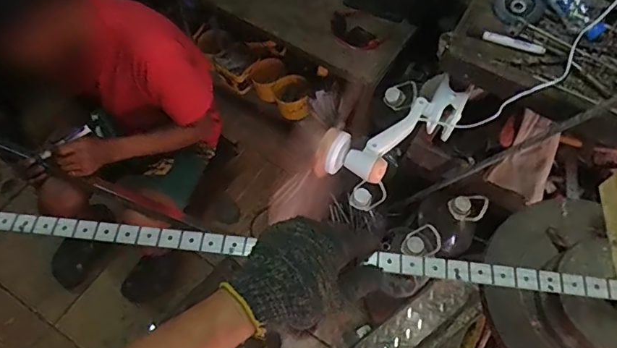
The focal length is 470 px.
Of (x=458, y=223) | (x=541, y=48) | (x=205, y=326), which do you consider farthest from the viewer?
(x=458, y=223)

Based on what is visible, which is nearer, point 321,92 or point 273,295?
point 273,295

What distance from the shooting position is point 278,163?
60.64 inches

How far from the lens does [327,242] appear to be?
1.373 feet

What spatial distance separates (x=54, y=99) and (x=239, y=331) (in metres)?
0.92

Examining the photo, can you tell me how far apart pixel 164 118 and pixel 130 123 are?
0.292 ft

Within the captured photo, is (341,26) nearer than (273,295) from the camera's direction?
No

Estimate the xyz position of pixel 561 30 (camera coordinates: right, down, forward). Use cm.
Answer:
(46.7, -26.4, 88.3)

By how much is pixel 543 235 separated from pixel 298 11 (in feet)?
3.40

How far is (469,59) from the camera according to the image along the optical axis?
2.807 ft

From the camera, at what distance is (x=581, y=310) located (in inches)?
19.23

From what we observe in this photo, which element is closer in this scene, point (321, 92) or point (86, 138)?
point (86, 138)

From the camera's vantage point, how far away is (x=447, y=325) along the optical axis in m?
0.91

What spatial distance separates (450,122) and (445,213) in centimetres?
33.0

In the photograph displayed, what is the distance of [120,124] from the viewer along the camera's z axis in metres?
1.07

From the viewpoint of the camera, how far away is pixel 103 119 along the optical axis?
102.2 cm

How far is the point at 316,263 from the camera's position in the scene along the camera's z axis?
0.41 m

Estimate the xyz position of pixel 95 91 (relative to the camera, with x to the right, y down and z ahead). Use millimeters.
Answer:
(-502, -194, 1095)

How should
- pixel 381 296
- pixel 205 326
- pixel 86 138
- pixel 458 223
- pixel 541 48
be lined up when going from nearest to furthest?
pixel 205 326
pixel 541 48
pixel 86 138
pixel 458 223
pixel 381 296

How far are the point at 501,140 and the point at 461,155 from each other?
108 millimetres

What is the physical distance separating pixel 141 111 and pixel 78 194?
0.24 metres

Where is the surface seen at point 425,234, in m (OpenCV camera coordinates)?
(0.277, 0.143, 1.109)

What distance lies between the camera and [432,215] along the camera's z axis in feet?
3.88
